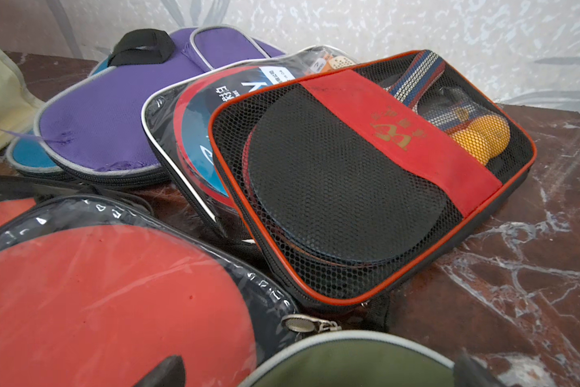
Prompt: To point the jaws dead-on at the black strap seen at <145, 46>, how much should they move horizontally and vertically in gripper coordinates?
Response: left by 178 mm, then up by 105 mm

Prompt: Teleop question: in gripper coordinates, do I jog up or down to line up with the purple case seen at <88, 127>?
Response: up

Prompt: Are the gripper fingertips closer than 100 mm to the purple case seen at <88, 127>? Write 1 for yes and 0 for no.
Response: 0

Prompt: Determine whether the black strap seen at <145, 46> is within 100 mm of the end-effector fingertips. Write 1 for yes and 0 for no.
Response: 0

